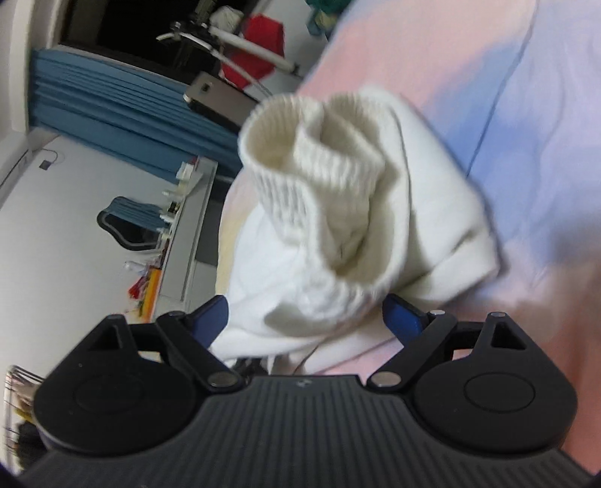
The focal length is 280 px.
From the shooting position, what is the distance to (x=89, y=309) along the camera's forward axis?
123.8cm

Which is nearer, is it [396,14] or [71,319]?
[396,14]

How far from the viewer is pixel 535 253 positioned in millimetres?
121

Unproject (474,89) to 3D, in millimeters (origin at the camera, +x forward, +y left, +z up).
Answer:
(191, -151, 130)

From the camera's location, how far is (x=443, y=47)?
0.24 meters

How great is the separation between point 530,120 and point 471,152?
58 mm

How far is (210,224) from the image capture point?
2.11 metres

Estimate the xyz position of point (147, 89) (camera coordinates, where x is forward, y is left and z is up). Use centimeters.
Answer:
(147.7, 106.1, 98.2)

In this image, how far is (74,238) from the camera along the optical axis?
137.2 cm

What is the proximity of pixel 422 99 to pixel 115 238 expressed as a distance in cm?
189.6

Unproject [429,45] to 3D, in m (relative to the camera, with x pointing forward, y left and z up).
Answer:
(0.256, -0.151, 0.229)

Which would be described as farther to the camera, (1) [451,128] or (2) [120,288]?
(2) [120,288]

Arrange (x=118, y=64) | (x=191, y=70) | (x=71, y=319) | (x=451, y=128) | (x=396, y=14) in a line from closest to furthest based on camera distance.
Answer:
1. (x=451, y=128)
2. (x=396, y=14)
3. (x=71, y=319)
4. (x=118, y=64)
5. (x=191, y=70)

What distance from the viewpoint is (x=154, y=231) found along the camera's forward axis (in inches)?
69.77

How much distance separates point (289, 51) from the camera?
1.44 metres

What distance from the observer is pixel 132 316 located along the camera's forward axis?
137.2cm

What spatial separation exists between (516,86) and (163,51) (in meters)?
2.28

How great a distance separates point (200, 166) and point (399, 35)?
174.9cm

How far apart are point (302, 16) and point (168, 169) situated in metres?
1.52

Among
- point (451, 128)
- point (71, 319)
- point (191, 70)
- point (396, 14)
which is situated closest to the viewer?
point (451, 128)

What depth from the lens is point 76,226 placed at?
1.41 metres

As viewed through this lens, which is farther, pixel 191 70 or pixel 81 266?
pixel 191 70

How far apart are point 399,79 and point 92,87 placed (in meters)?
2.14
